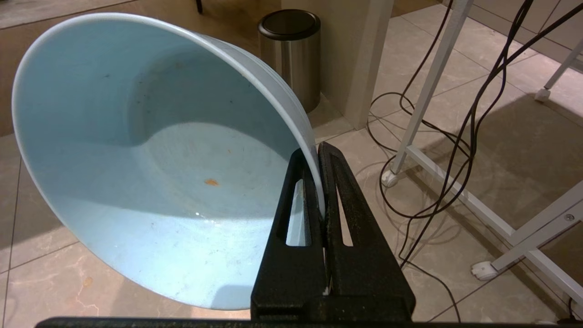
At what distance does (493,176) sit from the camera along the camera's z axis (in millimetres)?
928

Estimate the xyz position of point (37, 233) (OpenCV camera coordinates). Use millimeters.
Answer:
(-742, 193, 838)

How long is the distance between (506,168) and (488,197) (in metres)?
0.15

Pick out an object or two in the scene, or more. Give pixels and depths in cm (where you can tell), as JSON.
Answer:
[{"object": "black lid", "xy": [289, 25], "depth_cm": 93.4}, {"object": "light-blue bowl", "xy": [150, 155]}]

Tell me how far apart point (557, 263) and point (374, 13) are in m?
0.82

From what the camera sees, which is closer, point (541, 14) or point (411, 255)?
point (411, 255)

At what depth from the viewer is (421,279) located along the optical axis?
73.0 centimetres

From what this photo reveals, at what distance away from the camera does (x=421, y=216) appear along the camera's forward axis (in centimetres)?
76.6

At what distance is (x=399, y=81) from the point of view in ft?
4.03

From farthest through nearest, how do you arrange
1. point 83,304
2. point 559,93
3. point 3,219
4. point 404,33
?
point 404,33, point 559,93, point 3,219, point 83,304

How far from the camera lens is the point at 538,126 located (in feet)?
3.48

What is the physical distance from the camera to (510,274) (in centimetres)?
75.1

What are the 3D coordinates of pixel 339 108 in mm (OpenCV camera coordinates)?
(172, -219, 1104)

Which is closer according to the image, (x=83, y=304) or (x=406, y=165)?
(x=83, y=304)

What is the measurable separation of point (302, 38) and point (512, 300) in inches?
35.41

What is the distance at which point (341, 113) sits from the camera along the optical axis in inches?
43.46

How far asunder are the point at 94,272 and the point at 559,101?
170.7 centimetres

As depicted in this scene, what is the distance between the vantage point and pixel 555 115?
1094 millimetres
